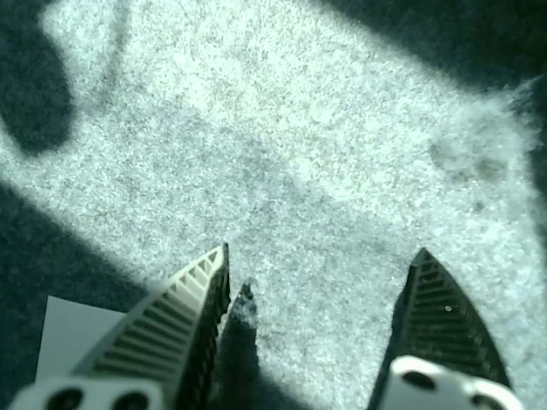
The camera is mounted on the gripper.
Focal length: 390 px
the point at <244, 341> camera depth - 15 cm
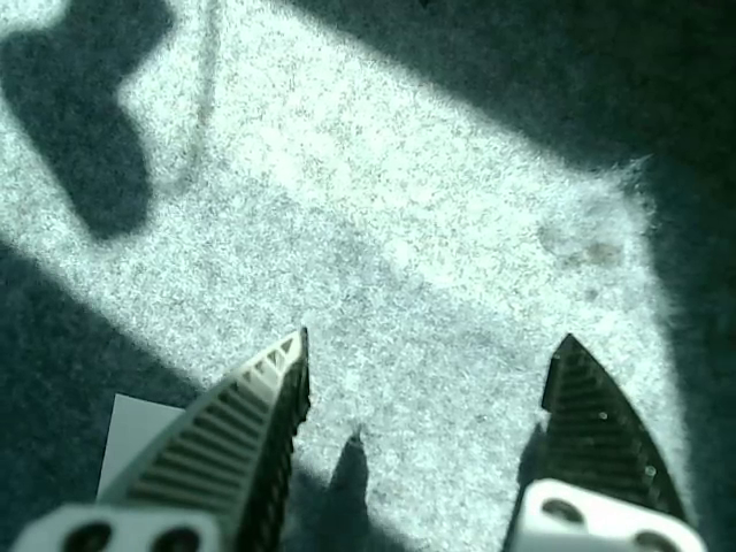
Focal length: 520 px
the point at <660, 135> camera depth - 17 cm
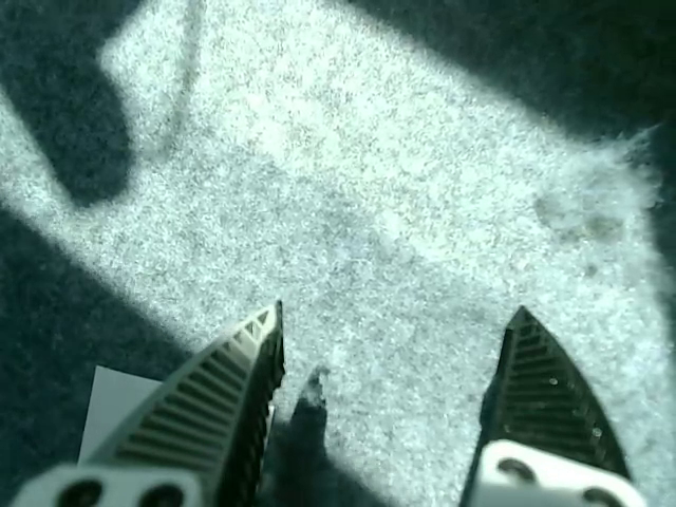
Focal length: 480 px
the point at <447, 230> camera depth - 16 cm
